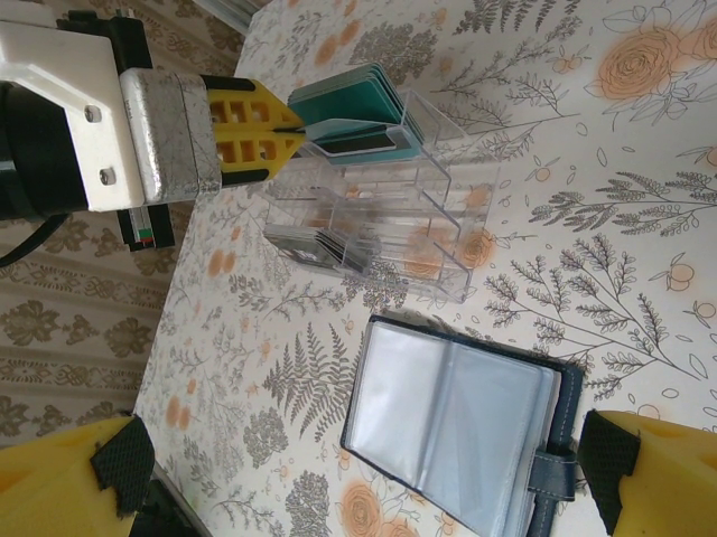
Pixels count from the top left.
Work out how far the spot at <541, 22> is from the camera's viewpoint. About 12.0 in.
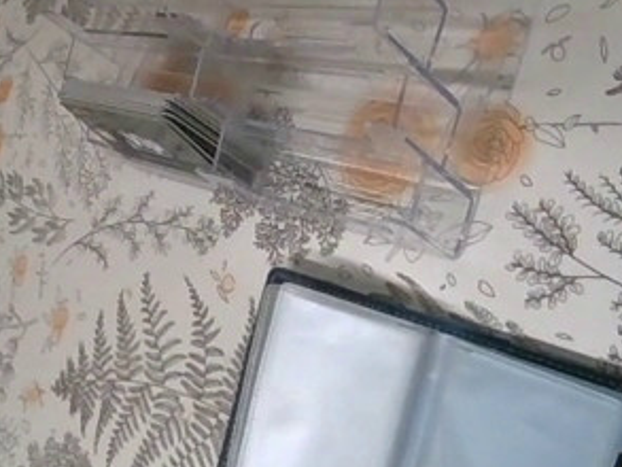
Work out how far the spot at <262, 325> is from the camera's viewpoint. About 12.6 in.
